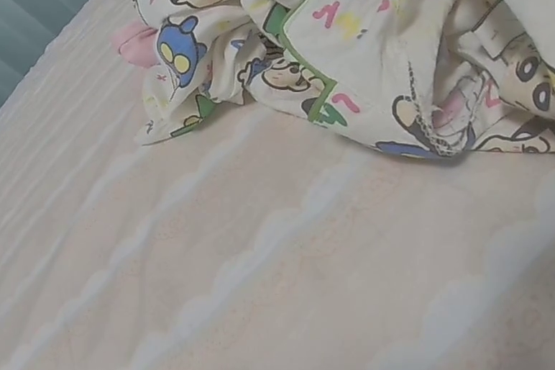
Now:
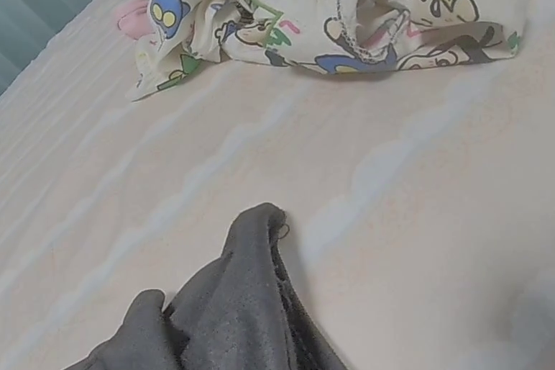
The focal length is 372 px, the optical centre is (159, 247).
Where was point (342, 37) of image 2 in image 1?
[416, 123]
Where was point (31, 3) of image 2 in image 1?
[25, 4]
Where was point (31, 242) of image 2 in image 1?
[43, 314]
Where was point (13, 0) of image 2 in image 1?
[6, 3]
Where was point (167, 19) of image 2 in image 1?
[180, 64]
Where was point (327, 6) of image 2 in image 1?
[395, 77]
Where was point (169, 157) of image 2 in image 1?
[192, 238]
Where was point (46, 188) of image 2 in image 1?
[54, 246]
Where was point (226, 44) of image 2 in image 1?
[251, 86]
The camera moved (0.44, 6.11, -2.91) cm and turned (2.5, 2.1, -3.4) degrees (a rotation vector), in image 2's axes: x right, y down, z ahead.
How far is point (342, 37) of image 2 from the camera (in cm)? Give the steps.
In image 1: (416, 123)
Lens distortion: too large to triangulate
Depth by eye ≈ 14.2 cm
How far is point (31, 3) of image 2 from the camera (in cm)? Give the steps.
In image 1: (25, 4)
Lens distortion: too large to triangulate
Depth by eye ≈ 116.6 cm
